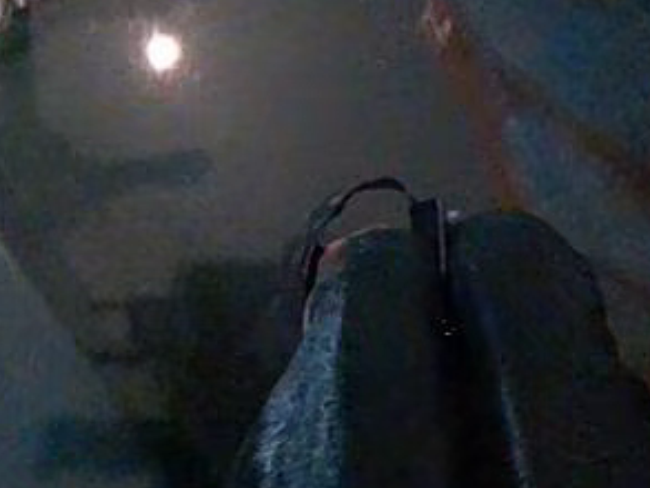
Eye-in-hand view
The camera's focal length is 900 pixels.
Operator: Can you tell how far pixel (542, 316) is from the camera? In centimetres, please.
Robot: About 7.3 centimetres.
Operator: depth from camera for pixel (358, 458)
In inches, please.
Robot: About 2.4 inches.
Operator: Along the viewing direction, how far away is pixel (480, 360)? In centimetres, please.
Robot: About 7.1 centimetres.
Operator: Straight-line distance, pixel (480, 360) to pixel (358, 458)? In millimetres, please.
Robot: About 15 millimetres.
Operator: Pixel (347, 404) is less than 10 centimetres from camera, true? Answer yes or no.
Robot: Yes.
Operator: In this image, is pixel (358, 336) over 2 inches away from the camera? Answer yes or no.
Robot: Yes.
